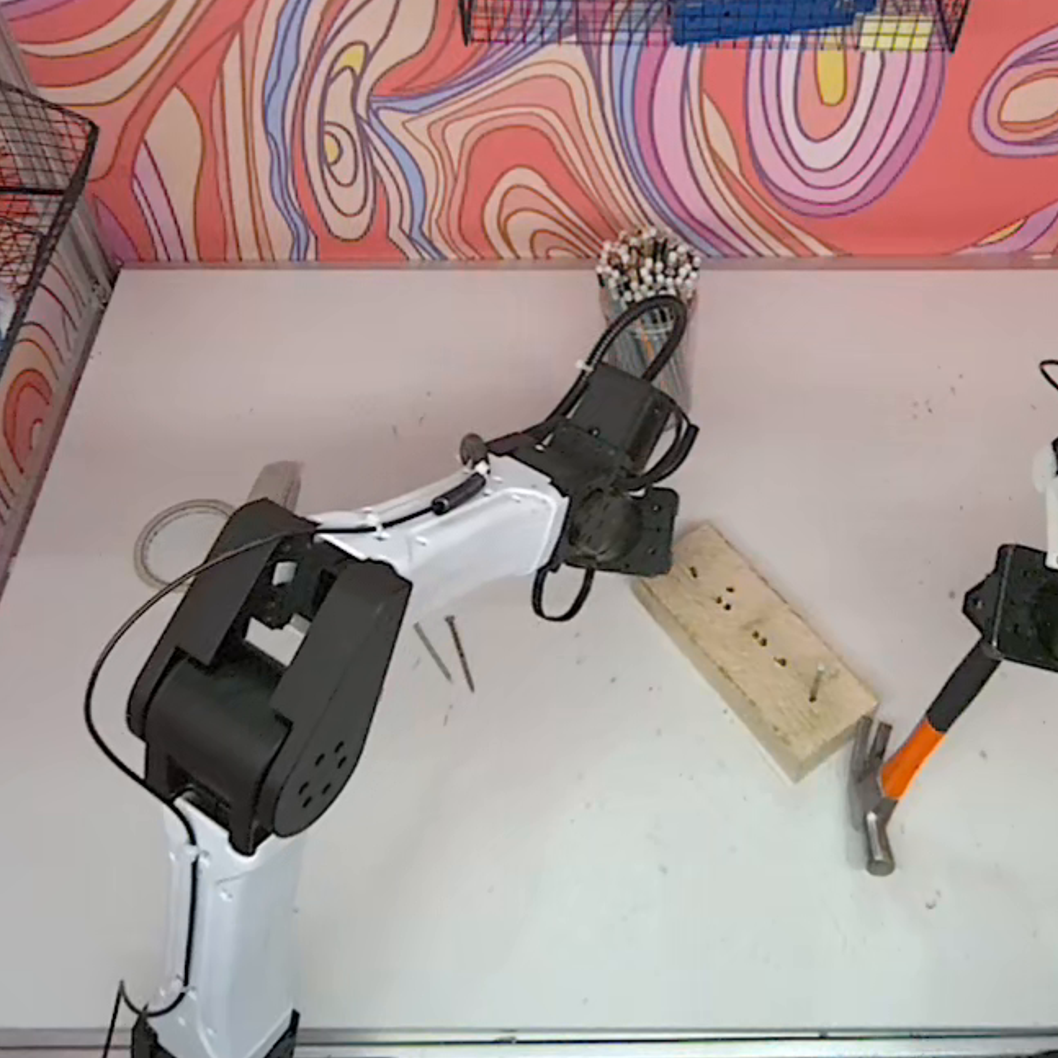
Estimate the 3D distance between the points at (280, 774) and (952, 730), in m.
0.47
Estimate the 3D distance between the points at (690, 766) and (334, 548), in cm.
44.7
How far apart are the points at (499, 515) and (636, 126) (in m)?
0.60
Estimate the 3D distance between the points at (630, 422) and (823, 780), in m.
0.32
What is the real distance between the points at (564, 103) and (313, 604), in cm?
67.8
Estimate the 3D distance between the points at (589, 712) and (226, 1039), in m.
0.38
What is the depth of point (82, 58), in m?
1.06
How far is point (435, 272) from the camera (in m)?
1.26
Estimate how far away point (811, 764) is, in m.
0.89
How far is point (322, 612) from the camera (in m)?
0.53
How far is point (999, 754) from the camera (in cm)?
90.5
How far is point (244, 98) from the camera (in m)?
1.11
